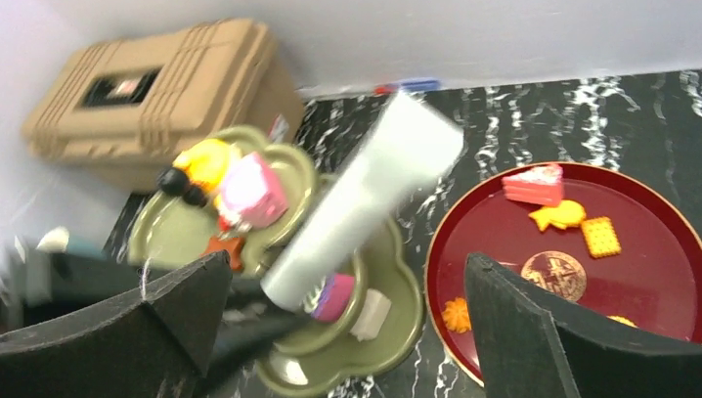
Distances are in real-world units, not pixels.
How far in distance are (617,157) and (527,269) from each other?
0.636ft

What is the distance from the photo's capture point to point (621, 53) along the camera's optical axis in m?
0.580

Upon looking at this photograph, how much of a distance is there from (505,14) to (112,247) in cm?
80.6

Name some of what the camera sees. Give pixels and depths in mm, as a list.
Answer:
- stand (386, 338): 532 mm

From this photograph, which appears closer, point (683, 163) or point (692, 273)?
point (692, 273)

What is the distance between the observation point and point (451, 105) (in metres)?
0.690

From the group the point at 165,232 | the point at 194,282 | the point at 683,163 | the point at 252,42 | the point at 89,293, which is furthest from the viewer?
the point at 252,42

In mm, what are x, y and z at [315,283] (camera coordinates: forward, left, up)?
(208, 17, -41)

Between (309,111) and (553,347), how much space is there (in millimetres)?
770

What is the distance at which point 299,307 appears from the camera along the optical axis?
0.221 metres

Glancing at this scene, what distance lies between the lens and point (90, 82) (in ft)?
2.392

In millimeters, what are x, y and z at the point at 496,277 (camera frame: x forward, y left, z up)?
(113, -40, -21)

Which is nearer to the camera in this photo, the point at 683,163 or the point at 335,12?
the point at 683,163

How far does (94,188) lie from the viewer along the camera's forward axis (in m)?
0.886

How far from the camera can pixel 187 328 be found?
0.376 ft

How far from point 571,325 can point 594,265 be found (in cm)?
47.3

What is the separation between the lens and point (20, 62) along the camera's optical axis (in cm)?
76.7

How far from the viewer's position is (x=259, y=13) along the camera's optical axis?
2.369ft
